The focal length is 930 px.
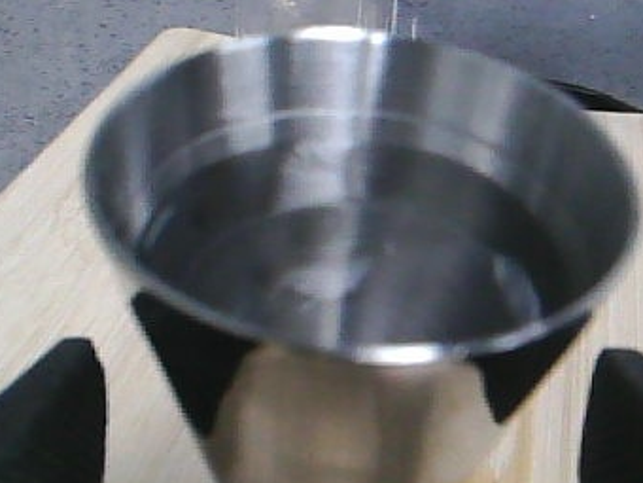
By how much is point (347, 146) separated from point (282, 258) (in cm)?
1.4

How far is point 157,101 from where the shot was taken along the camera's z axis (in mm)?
89

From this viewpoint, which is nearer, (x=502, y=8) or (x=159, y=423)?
(x=159, y=423)

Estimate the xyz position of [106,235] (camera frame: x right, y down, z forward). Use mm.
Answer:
(-17, -1, 75)

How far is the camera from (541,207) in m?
0.092

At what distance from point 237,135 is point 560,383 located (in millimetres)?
145

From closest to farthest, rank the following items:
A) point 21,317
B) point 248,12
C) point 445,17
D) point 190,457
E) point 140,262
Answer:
point 140,262, point 190,457, point 21,317, point 248,12, point 445,17

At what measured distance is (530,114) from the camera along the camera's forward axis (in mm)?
93

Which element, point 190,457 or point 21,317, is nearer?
point 190,457

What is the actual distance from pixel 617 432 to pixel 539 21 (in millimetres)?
340

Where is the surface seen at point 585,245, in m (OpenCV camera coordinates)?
(0.024, 0.000, 0.085)

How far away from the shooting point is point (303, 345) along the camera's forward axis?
2.54 inches

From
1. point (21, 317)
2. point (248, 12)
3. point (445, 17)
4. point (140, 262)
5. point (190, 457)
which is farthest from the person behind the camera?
point (445, 17)

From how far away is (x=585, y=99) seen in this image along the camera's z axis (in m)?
0.344

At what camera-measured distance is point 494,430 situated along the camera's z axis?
0.081 m

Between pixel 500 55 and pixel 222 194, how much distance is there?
31.3 cm

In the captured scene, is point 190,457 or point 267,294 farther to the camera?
point 190,457

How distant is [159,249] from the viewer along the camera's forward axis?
0.088 m

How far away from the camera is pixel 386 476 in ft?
0.256

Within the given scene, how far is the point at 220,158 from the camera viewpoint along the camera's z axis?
9.5cm

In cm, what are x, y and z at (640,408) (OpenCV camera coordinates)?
(3.3, 1.7, 10.0)

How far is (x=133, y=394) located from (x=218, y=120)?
0.128 meters

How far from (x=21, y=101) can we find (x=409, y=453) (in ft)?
0.949
